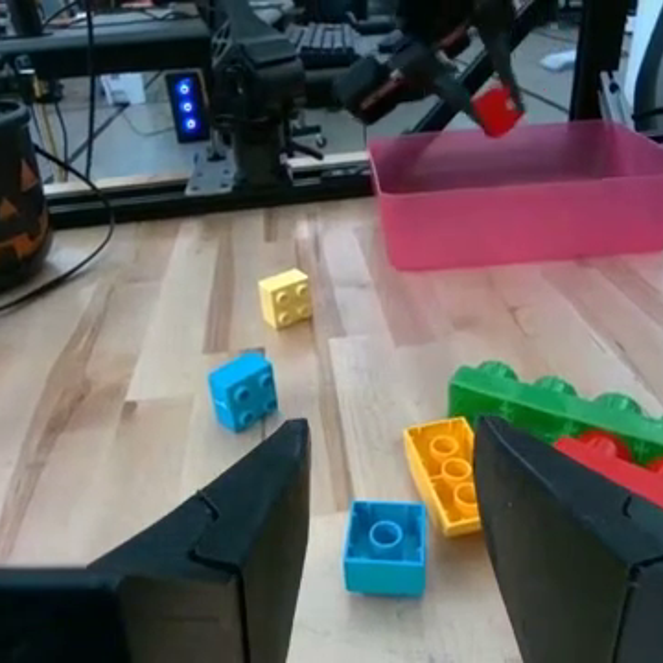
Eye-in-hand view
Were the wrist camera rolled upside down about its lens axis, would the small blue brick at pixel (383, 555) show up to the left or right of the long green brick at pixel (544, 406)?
right
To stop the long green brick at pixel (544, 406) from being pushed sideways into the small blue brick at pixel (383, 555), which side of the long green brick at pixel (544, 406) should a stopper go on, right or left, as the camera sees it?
left
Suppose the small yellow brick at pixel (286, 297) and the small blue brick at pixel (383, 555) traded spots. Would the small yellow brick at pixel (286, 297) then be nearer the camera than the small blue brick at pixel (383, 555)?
yes
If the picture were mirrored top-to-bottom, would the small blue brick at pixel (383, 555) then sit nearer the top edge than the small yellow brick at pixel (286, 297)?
yes
